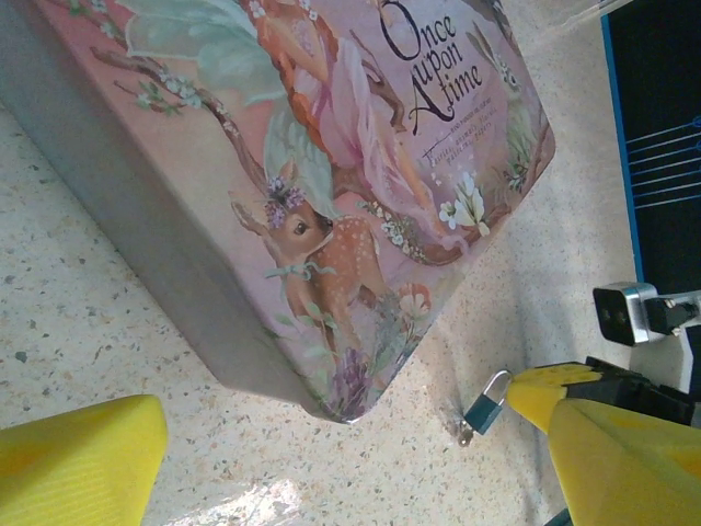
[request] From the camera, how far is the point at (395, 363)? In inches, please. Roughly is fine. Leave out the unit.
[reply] 6
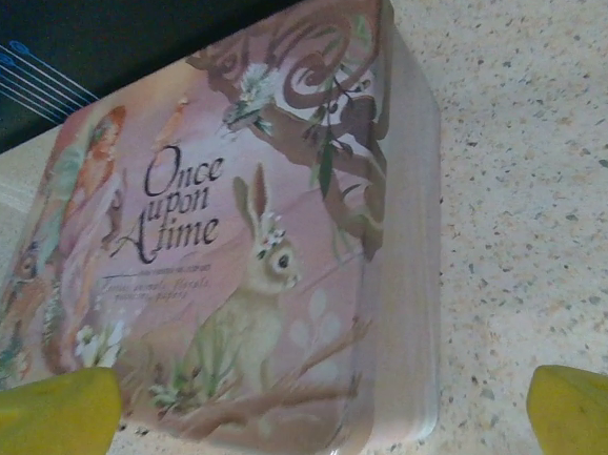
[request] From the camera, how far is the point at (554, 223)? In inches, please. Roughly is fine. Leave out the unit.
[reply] 7
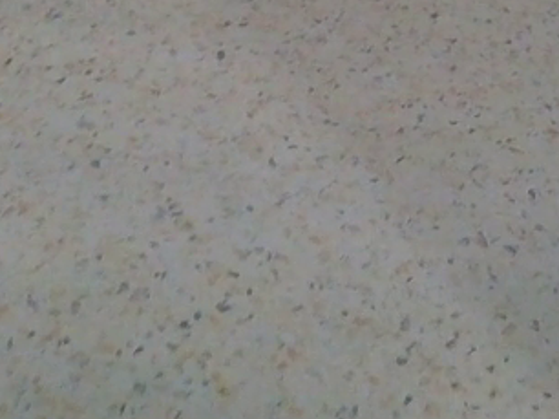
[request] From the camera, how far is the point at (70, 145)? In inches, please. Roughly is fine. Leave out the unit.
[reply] 10
